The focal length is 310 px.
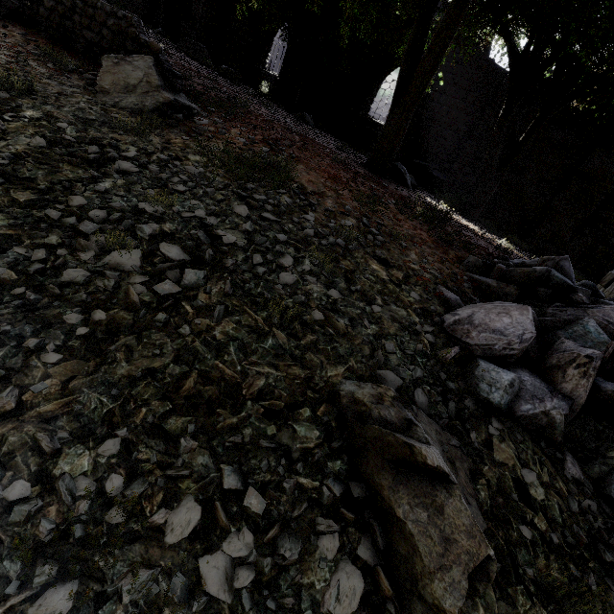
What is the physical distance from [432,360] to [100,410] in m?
2.76

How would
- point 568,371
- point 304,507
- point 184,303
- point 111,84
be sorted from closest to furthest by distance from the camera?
1. point 304,507
2. point 184,303
3. point 568,371
4. point 111,84

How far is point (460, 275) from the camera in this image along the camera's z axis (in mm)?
4570

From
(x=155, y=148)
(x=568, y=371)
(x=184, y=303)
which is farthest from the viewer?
(x=155, y=148)

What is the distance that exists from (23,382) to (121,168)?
275 cm

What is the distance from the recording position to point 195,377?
210cm

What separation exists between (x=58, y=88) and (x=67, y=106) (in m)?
0.63

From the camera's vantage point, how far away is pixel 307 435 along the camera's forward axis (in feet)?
6.88

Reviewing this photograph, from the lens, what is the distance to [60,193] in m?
2.92

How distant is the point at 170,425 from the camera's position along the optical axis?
1842 millimetres

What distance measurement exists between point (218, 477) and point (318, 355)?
1.19 meters

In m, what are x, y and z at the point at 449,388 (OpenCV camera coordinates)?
(1.32, 0.75, 2.85)

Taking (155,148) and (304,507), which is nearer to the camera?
(304,507)

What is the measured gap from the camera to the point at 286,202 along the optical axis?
169 inches

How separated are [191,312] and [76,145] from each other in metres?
2.82

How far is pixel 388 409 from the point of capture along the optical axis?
83.8 inches

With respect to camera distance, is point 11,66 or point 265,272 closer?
point 265,272

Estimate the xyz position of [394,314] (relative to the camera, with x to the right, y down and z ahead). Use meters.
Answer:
(0.97, 0.08, 3.39)

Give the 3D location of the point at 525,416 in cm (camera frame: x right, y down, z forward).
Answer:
(200, 101, 281)

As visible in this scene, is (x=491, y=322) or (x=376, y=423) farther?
(x=491, y=322)

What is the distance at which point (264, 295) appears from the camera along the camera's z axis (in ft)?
9.37

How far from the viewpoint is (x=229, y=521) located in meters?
1.62

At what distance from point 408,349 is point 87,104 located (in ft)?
17.9
